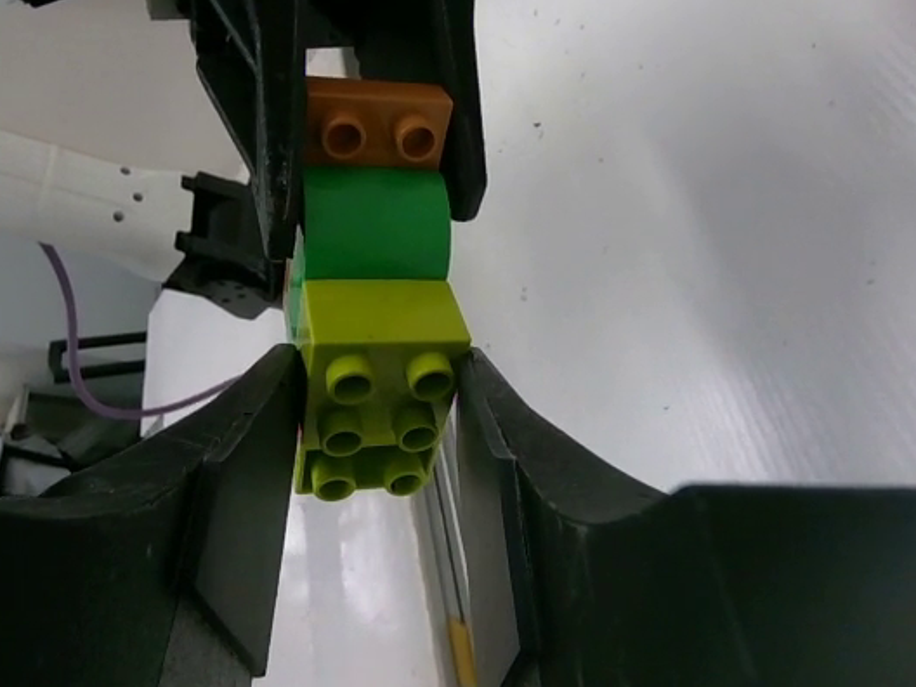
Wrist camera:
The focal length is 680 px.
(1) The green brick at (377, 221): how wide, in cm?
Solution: roughly 3.1 cm
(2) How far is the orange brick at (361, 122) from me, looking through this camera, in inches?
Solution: About 5.5 in from the camera.
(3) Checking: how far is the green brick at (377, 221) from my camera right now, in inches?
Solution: Somewhere near 5.6 in.
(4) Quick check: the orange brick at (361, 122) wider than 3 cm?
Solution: Nope.
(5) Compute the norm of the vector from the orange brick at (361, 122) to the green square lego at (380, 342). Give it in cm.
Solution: Close to 4.6 cm.
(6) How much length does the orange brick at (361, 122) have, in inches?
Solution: 1.2 in.
